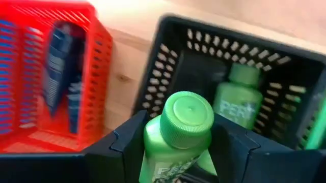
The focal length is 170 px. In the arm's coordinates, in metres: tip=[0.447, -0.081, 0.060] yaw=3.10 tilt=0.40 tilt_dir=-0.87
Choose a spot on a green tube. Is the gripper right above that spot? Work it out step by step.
Green tube: pixel (181, 133)
Going straight down, the gripper lands at: (178, 119)
Error right in the picture ≈ 0.007 m
Error up in the picture ≈ 0.000 m
Picture right, in the arm's axes = (cos(yaw), sin(yaw)) = (cos(3.10), sin(3.10)) = (-0.999, 0.042)
Picture up, in the arm's axes = (-sin(yaw), cos(yaw)) = (-0.042, -0.999)
Move = error right · picture right + error up · picture up = 0.007 · (-0.999, 0.042) + 0.000 · (-0.042, -0.999) = (-0.007, 0.000) m
New position = tip + move = (0.447, -0.081) + (-0.007, 0.000) = (0.440, -0.081) m
Length of the move = √((-0.007)² + 0.000²) = 0.007 m
Lined up (within 0.02 m)? 0.007 < 0.02, so yes
